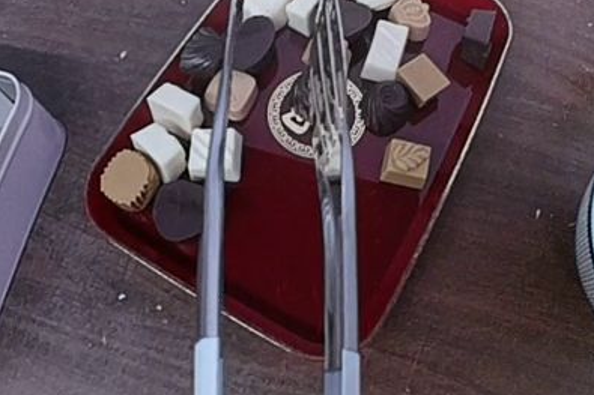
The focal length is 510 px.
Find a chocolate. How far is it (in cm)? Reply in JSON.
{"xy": [387, 104], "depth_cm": 26.2}
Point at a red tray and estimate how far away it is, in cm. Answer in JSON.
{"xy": [272, 224], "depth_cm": 26.3}
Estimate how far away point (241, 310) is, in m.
0.240
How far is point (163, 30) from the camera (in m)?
0.314
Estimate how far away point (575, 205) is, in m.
0.254
